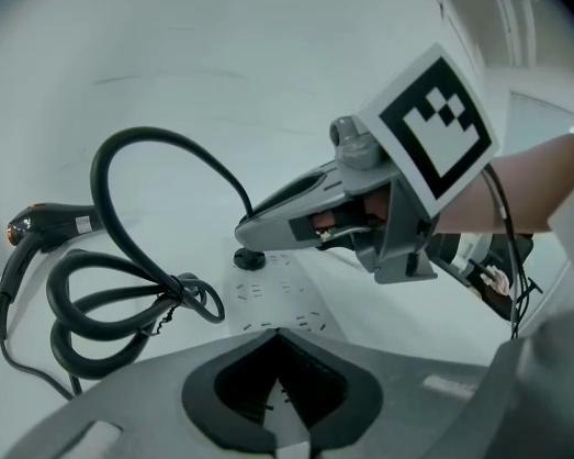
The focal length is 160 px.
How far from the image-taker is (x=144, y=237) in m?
0.232

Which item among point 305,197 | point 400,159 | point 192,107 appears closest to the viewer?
point 400,159

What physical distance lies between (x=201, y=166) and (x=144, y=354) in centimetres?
36.6

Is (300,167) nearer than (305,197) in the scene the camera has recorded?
No

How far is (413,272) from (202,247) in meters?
0.269

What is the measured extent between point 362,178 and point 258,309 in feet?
0.418

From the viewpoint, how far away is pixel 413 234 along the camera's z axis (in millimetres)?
85

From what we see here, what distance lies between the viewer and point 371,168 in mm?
87

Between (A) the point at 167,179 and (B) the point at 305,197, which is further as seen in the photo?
(A) the point at 167,179

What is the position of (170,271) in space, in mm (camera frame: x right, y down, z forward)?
(-149, 51, 180)

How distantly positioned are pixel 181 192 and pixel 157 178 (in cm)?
6.4

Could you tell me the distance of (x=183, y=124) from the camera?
292 millimetres

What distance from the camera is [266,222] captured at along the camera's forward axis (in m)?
0.118

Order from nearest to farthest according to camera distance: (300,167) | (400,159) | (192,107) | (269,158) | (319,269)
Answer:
(400,159) → (319,269) → (192,107) → (269,158) → (300,167)

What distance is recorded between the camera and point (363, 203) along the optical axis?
99 mm

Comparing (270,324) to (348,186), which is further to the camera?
(270,324)

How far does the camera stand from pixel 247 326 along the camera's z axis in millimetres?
119

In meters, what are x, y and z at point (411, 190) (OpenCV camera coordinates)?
(0.062, -0.021, 0.073)

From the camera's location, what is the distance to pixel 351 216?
0.104 meters

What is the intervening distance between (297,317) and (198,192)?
0.367 metres

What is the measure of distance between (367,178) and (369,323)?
0.160m

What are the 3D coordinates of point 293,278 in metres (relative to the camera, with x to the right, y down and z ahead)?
(0.007, 0.049, 0.161)

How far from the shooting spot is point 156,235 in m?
0.245
